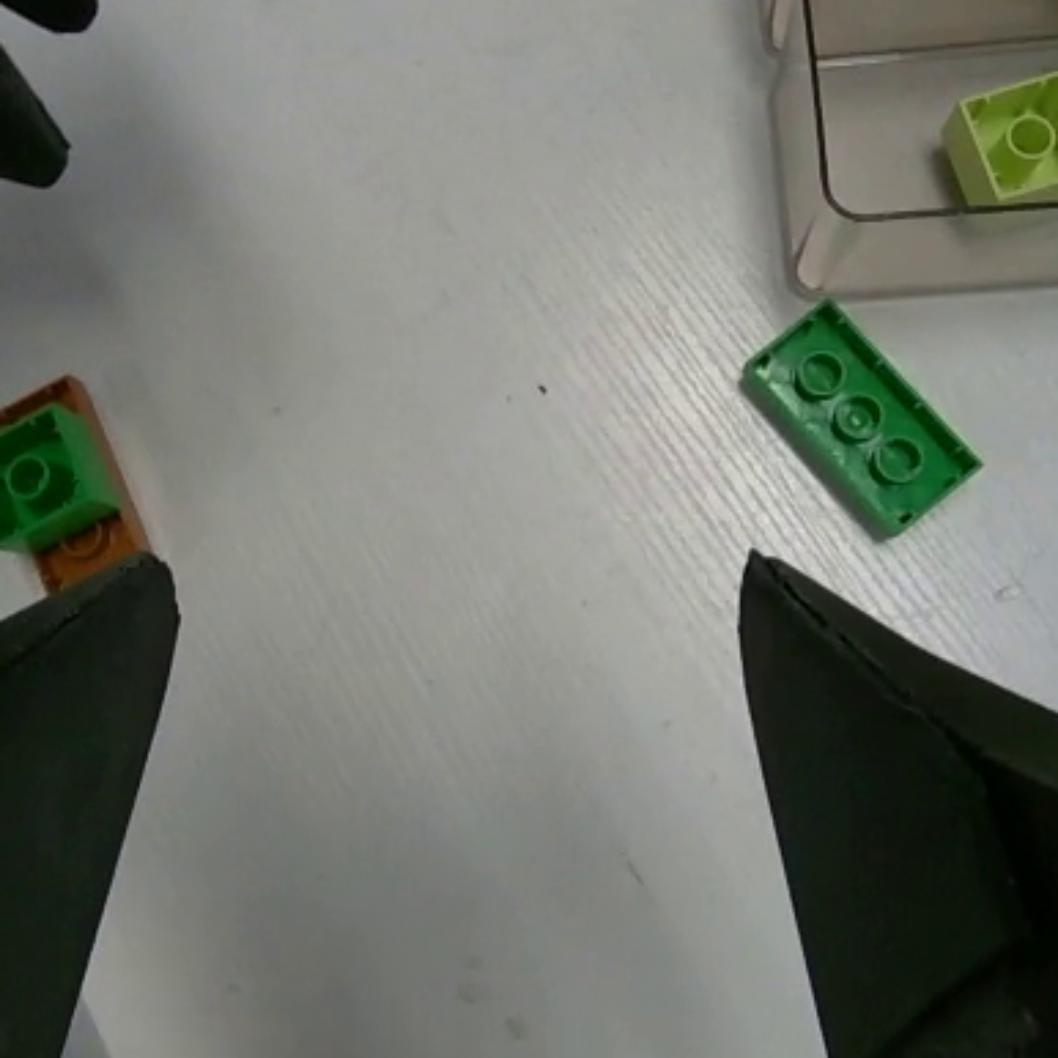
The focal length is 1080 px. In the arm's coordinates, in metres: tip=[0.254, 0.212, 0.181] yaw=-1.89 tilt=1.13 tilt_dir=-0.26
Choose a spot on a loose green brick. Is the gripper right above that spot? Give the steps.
Loose green brick: at (862, 420)
Spot straight below the gripper: (536, 655)
Offset right in the image ~ 0.094 m
Offset up in the image ~ 0.067 m
Image right, in the arm's axes = (cos(yaw), sin(yaw)) = (cos(-1.89), sin(-1.89)) = (-0.314, -0.949)
Image up, in the arm's axes = (-sin(yaw), cos(yaw)) = (0.949, -0.314)
Move = offset right * image right + offset up * image up = 0.094 * (-0.314, -0.949) + 0.067 * (0.949, -0.314) = (0.034, -0.110) m
Target = tip + move = (0.254, 0.212) + (0.034, -0.110) = (0.288, 0.102) m
Distance to move = sqrt(0.034**2 + (-0.110)**2) = 0.115 m
Lined up (within 0.02 m)? 0.115 >= 0.02, so no
